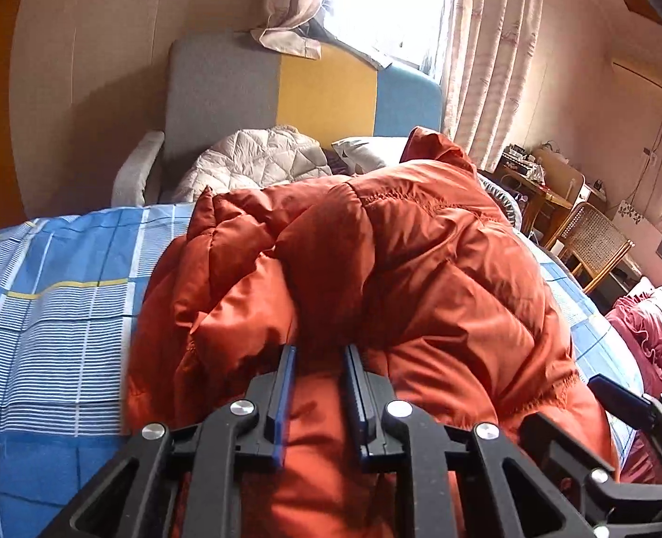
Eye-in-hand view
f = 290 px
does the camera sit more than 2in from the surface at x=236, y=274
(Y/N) Y
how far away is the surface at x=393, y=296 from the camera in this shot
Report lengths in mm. 106mm
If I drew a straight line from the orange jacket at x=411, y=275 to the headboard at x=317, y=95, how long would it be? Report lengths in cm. 100.8cm
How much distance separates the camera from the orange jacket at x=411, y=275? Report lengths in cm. 10.7cm
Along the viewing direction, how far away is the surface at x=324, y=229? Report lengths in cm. 11.1cm
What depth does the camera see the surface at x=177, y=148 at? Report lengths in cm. 79.0cm
